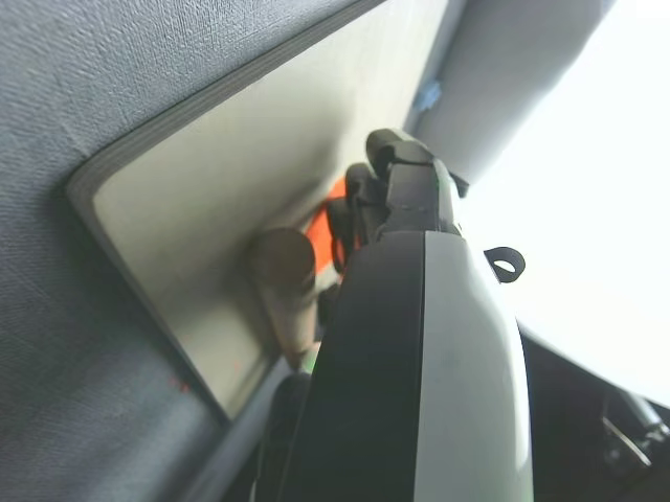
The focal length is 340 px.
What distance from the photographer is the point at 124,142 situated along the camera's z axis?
0.233 ft

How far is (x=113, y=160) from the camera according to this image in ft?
0.226

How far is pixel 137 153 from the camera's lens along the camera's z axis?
72 millimetres

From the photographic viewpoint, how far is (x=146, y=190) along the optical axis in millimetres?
78

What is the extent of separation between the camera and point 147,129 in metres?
0.074

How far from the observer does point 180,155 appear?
0.082 m

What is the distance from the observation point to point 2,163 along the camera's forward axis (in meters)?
0.054

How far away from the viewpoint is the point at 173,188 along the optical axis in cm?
8.6

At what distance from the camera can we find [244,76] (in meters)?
0.092
